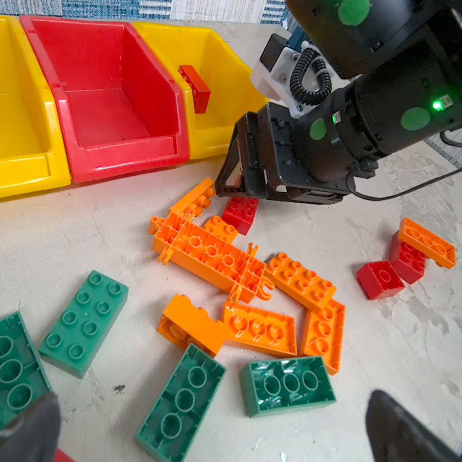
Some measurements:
(1) If a person has spotted the green lego at <4, 359>, is looking leftward in the picture the right advice for finding the green brick at <169, 429>?
Solution: no
(2) Suppose the planner flips the frame vertically. Which side, right or left, holds the green lego at <4, 359>?
Solution: left
(3) If the image is revealed gradually from the bottom up, which of the green brick at <169, 429> or the green lego at <4, 359> appears first?
Solution: the green brick
